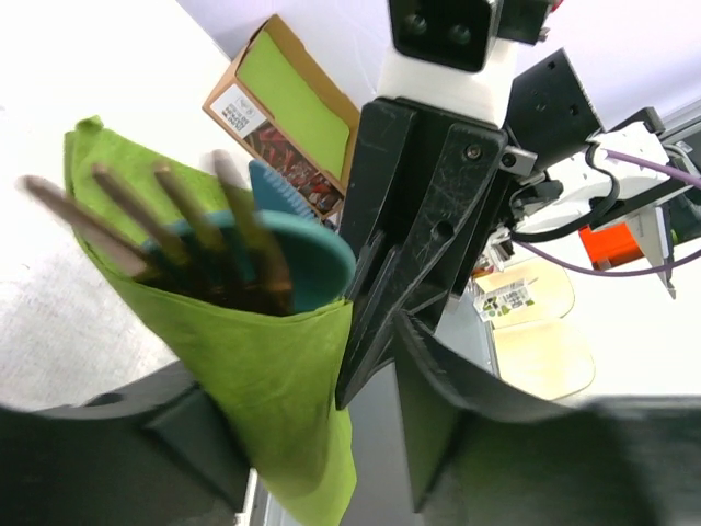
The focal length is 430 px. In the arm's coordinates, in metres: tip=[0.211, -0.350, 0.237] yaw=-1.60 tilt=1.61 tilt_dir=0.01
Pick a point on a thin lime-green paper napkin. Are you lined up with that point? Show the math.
Thin lime-green paper napkin: pixel (268, 369)
Spot straight below the gripper: (61, 452)
Offset right in the image ~ -0.042 m (measured in the arm's xy plane; from this camera angle, the point appears right of the landing spot)
Offset up in the image ~ -0.045 m (measured in the arm's xy plane; from this camera angle, the point appears above the landing spot)
Image right, in the arm's axes = (cos(yaw), sin(yaw)) = (cos(-1.60), sin(-1.60)) = (-0.029, -1.000)
Image up, in the arm's axes = (-sin(yaw), cos(yaw)) = (1.000, -0.029)
Move = offset right * image right + offset up * image up = -0.042 * (-0.029, -1.000) + (-0.045) * (1.000, -0.029) = (-0.044, 0.043) m
New position = tip + move = (0.211, -0.350) + (-0.044, 0.043) = (0.167, -0.307) m
Length of the move = sqrt((-0.044)**2 + 0.043**2) = 0.062 m
Lined up (within 0.02 m)? 0.062 >= 0.02, so no
